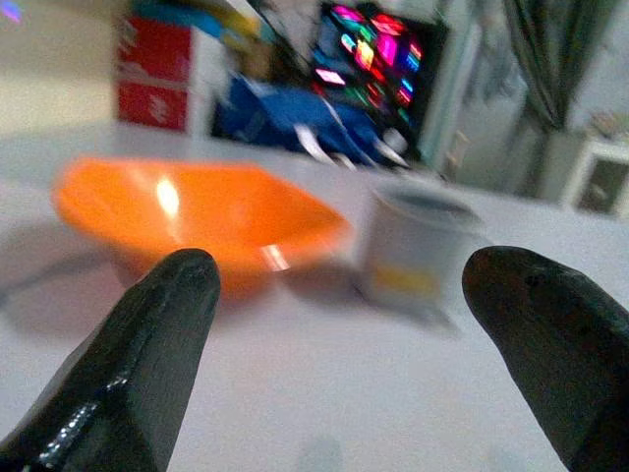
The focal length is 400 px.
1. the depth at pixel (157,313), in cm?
6.7 cm.
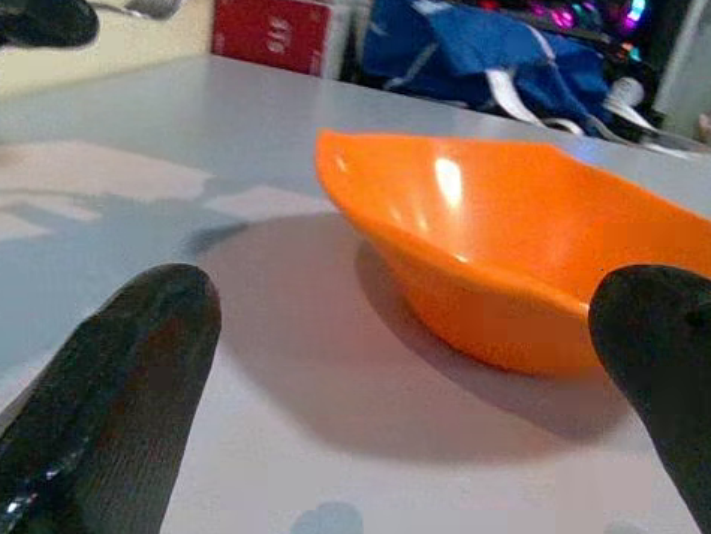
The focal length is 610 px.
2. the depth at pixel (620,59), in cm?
100.1 cm.
